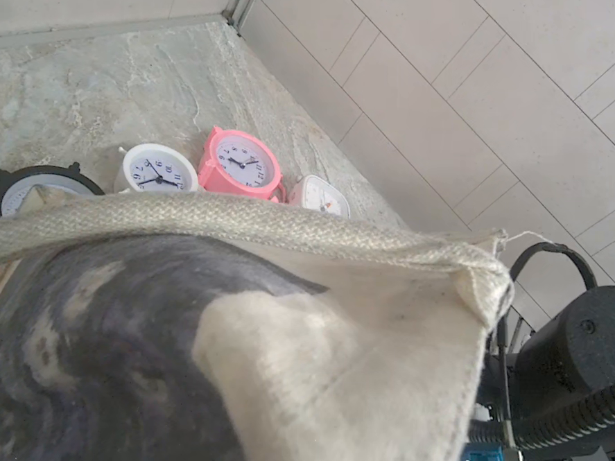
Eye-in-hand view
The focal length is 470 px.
Euclidean distance the surface at (555, 158) to the surface at (541, 356):
0.561m
distance from camera to the surface at (590, 27):
0.611m
the surface at (165, 117) range from camera:
0.639m
the surface at (437, 142) range from camera:
0.785m
